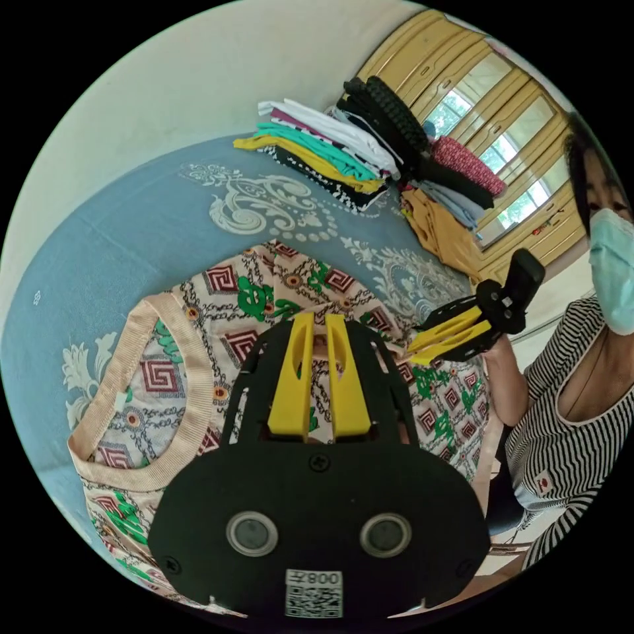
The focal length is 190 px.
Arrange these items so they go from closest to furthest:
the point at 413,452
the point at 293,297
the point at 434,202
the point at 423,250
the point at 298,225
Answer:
the point at 413,452 → the point at 293,297 → the point at 298,225 → the point at 423,250 → the point at 434,202

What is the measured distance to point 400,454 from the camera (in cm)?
4.7

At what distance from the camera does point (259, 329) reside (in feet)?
0.734

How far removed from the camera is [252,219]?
293 mm

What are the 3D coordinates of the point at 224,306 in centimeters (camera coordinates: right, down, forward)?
(-12.0, -2.2, 21.5)

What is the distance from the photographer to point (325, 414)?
0.696 ft

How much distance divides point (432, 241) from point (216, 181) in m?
0.685

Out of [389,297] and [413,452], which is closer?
[413,452]

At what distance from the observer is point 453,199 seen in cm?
67.7

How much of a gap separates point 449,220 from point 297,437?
3.416ft

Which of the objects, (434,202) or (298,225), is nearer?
(298,225)

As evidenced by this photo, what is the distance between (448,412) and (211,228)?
565 millimetres

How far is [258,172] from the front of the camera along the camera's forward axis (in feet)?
1.200

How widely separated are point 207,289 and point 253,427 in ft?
0.691

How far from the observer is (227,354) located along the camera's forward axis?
196mm

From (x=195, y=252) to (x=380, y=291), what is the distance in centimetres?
33.0

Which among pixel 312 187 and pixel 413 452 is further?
pixel 312 187

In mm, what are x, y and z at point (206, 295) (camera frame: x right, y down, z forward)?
(-145, -36, 209)

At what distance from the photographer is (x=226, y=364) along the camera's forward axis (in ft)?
0.629

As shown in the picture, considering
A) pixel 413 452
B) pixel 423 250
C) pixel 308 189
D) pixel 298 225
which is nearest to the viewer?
pixel 413 452

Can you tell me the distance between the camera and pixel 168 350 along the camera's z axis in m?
0.167

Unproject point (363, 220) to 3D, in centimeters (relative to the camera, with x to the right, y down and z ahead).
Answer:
(11.8, -28.0, 44.9)

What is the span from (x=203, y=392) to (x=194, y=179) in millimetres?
424
